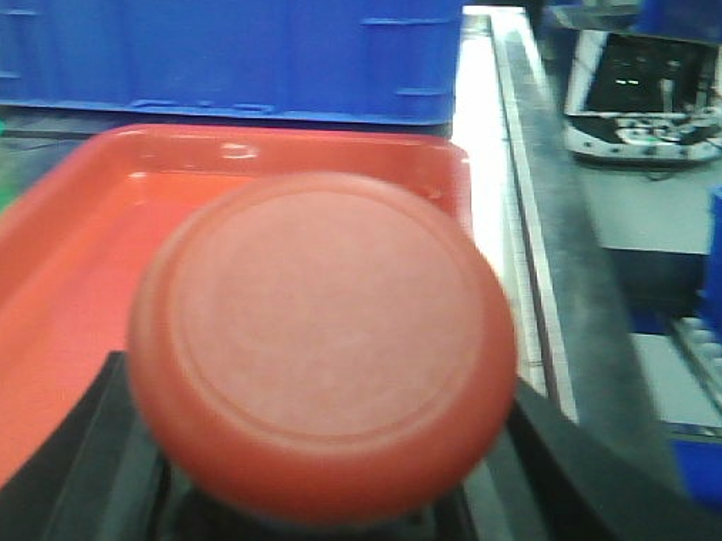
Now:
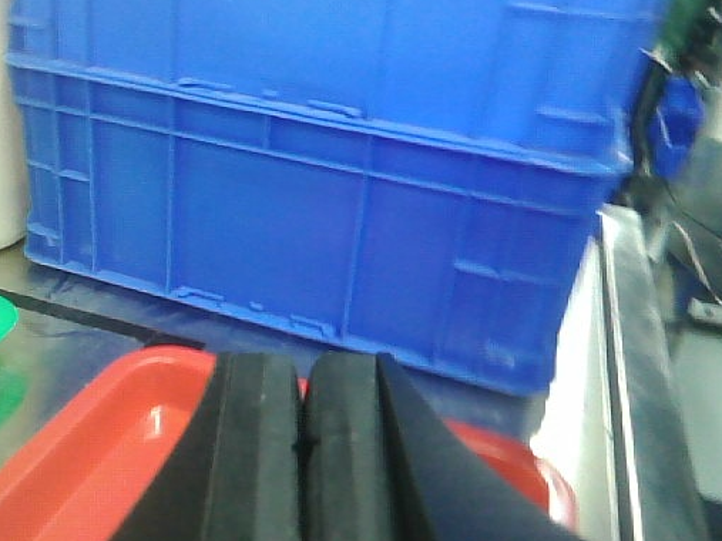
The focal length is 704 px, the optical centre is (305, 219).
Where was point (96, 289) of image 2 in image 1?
[61, 117]
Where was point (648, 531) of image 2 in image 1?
[531, 167]
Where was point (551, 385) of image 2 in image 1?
[454, 116]
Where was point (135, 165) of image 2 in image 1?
out of view
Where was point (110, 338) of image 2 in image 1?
[83, 142]
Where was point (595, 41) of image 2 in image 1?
out of view
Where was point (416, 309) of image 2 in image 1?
[339, 71]
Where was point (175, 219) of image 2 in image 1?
[121, 35]
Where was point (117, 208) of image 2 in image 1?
[66, 36]
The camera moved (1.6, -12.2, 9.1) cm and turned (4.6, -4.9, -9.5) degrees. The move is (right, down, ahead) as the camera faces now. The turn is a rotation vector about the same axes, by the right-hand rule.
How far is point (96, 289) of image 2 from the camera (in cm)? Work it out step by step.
Match in image 1: (61, 117)
Lens distortion: small
Corrected for the turn = (61, 117) rotated by (-4.6, 4.9, 9.5) degrees = (143, 143)
Parallax in y = 143 - 289 = -146 px
Pixels from centre = 143 - 219 = -76 px
Depth = (focal length * move down - pixels from centre * move ahead) / parallax = (704 * (-12.2) - (-76) * 9.1) / (-146) = (-8588.8 - (-691.6)) / (-146) = -7897.2 / (-146) = 54.1 cm
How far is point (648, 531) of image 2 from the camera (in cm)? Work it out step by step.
Match in image 1: (531, 167)
Lens distortion: small
Corrected for the turn = (531, 167) rotated by (-4.6, 4.9, 9.5) degrees = (600, 267)
Parallax in y = 267 - 531 = -264 px
Pixels from centre = 267 - 219 = 48 px
Depth = (focal length * move down - pixels from centre * move ahead) / parallax = (704 * (-12.2) - 48 * 9.1) / (-264) = (-8588.8 - 436.8) / (-264) = -9025.6 / (-264) = 34.2 cm
